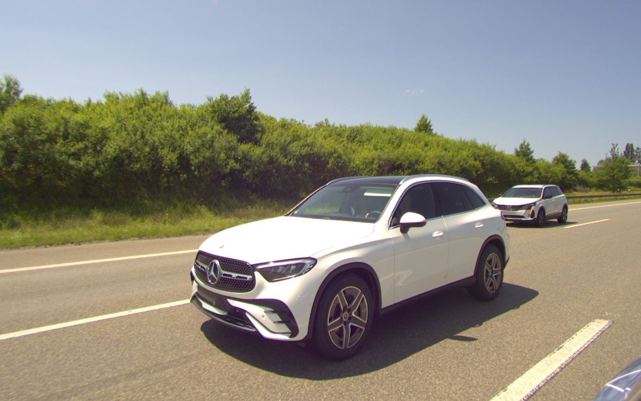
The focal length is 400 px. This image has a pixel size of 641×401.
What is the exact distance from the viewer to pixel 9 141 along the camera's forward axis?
1508cm

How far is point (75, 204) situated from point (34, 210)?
5.39 ft

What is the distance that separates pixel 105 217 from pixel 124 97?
436 inches

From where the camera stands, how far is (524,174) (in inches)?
2396

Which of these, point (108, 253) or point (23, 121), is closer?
point (108, 253)

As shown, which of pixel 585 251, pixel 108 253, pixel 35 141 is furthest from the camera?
pixel 35 141

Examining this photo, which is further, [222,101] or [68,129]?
[222,101]

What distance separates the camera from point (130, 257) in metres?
8.35

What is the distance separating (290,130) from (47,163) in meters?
16.0

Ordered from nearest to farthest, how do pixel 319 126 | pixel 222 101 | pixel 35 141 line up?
pixel 35 141
pixel 222 101
pixel 319 126

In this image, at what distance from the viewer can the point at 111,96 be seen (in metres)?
24.8

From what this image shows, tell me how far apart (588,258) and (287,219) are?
23.2 ft

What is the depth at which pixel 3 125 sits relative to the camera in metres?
16.1

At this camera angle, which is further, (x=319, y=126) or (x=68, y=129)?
(x=319, y=126)

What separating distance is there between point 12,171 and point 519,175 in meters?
56.3

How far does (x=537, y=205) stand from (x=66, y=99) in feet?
82.0

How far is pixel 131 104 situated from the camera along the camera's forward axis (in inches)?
889

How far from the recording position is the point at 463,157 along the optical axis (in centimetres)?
4124

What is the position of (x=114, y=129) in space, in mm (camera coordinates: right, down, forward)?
(-10407, -3427, 19621)

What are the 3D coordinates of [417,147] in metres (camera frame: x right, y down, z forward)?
(8.99, -4.80, 38.14)

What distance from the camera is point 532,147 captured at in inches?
2347

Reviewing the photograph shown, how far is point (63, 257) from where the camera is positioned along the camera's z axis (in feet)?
27.0

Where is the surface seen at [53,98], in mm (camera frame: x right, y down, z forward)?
(-15365, -5657, 22061)
